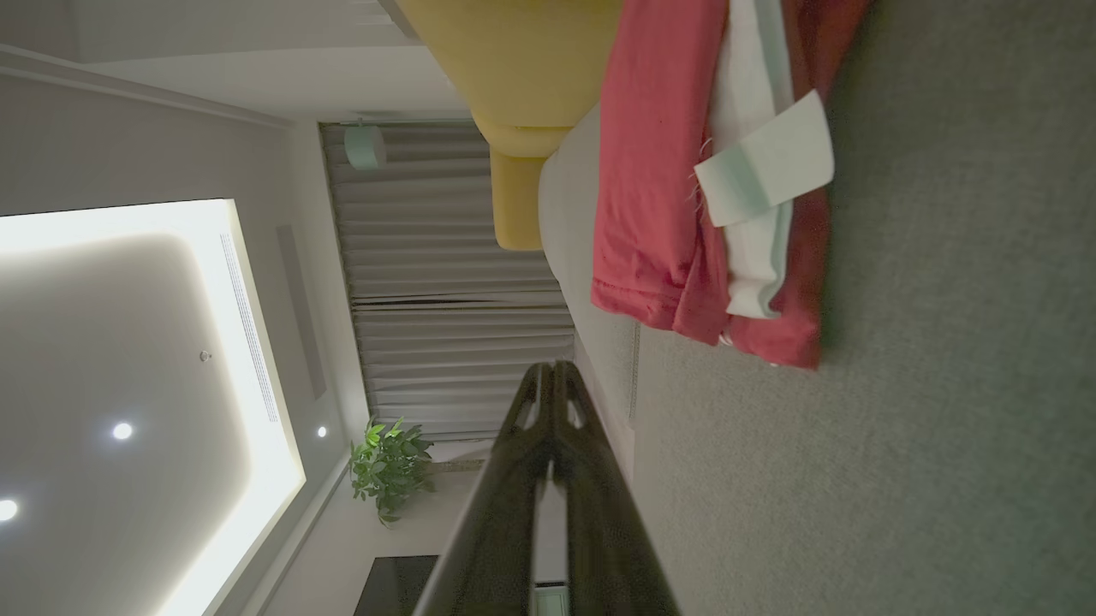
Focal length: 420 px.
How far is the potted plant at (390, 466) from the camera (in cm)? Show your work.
Physical size ≈ 76.1 cm
Endpoints: (354, 497), (424, 439)
Size in the image = √((424 − 354)² + (497 − 439)²) = 91 px
Depth = focal length × physical size ÷ size in the image = 420 × 76.1 ÷ 91 = 351.2 cm
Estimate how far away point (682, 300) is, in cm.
18.7
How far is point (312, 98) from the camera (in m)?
2.403
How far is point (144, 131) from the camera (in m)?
2.027
